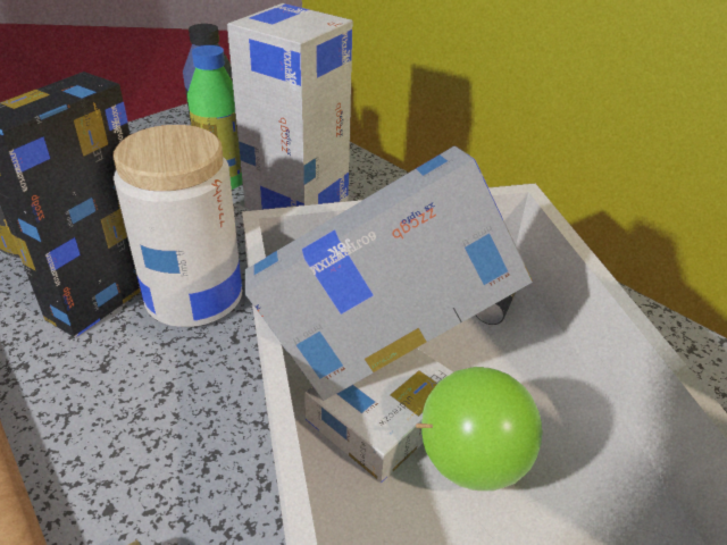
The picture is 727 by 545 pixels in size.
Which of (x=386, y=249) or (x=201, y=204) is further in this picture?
(x=201, y=204)

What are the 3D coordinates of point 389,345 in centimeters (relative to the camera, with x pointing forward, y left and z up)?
(41.3, -1.7, -4.8)

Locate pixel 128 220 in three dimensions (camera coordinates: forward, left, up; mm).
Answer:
(458, 171, 38)

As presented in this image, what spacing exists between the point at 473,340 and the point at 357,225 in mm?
183

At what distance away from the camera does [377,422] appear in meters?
0.409

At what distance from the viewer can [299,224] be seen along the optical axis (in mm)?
524

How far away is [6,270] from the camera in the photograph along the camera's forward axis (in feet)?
1.852

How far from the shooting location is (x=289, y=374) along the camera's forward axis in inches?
18.85

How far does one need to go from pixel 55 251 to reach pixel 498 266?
1.028ft

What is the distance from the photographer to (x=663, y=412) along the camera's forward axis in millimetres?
411

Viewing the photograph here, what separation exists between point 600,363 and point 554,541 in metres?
0.146

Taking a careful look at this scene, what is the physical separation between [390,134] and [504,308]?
0.450 metres

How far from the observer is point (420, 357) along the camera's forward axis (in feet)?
1.494

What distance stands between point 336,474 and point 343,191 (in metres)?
0.326

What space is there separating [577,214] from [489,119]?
0.504ft

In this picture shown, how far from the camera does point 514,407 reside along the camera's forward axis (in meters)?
0.365

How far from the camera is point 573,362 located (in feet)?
1.638

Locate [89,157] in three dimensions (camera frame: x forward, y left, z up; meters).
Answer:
(0.451, 0.197, 0.083)

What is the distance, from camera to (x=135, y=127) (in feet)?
2.583
